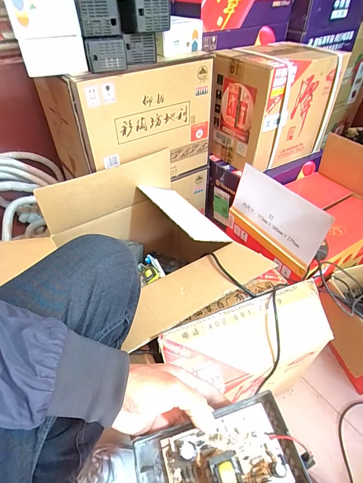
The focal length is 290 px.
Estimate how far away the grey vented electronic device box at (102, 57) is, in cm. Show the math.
Edge pixels: (85, 54), (126, 54)
True span ≈ 8.4 cm
Span in the image = 126 − 85 = 41 px
Distance = focal length × true span / span in the image = 290 × 8.4 / 41 = 59.4 cm
